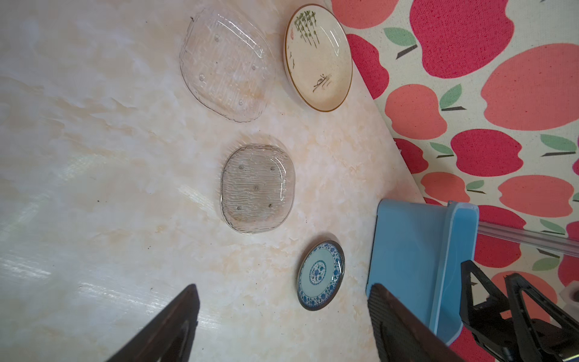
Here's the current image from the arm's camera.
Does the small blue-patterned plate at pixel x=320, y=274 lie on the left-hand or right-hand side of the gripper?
Right
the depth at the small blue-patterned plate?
18.9 inches
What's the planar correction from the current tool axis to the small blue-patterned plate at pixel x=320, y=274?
Right 3.5 inches, down 12.6 inches
